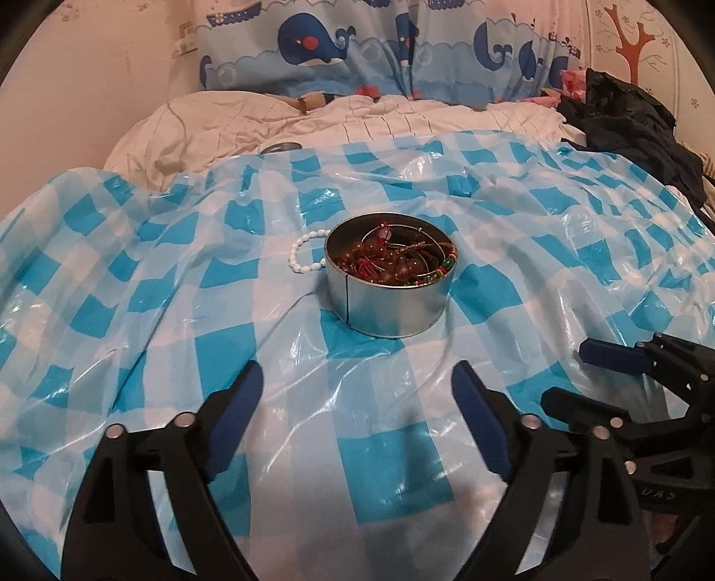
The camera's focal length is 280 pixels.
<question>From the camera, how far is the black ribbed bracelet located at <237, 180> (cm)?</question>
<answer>black ribbed bracelet not visible</answer>
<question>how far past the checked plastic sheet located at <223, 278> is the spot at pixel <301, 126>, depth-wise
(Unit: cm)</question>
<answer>roughly 42.2 cm</answer>
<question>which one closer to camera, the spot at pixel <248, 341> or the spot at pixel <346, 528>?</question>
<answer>the spot at pixel <346, 528></answer>
